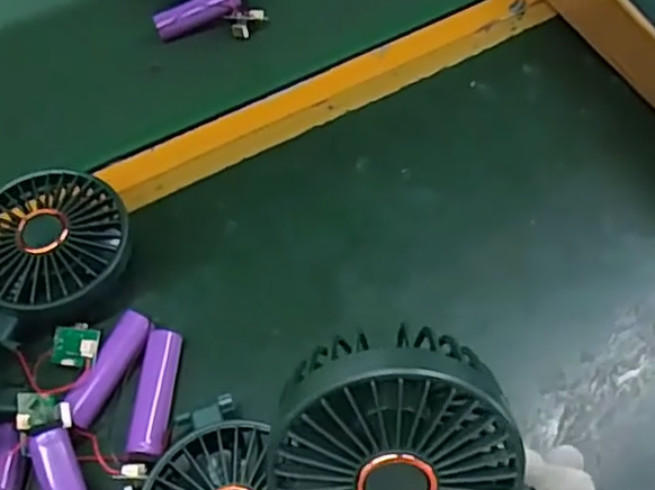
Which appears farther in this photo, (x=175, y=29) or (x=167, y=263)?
(x=175, y=29)

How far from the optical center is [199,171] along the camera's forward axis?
0.46 meters

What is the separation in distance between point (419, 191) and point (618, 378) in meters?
0.16

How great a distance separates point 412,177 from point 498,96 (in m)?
0.09

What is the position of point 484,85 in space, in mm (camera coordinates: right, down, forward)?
(109, -111, 488)

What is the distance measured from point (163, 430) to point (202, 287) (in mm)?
90

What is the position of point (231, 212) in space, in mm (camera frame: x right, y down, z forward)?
(-60, -20, 441)

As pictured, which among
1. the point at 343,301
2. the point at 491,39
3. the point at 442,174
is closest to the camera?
the point at 343,301

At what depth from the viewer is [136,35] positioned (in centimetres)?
52.3

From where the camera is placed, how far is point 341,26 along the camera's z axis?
1.758 feet

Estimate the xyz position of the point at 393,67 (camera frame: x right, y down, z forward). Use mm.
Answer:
(46, -125, 494)

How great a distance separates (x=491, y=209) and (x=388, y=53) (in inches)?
5.70

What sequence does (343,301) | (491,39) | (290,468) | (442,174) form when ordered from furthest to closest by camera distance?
(491,39), (442,174), (343,301), (290,468)

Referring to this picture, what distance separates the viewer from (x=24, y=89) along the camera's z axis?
50.1cm

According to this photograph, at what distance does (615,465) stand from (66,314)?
0.988ft

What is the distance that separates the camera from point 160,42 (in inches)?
20.62

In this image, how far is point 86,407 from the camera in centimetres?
36.4

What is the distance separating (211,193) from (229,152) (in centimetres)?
3.3

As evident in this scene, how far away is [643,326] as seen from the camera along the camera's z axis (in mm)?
400

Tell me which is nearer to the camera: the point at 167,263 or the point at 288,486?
the point at 288,486

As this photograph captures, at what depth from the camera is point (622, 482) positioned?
1.172ft

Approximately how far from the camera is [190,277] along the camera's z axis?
42.1 cm

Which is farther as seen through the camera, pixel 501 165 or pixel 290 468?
pixel 501 165
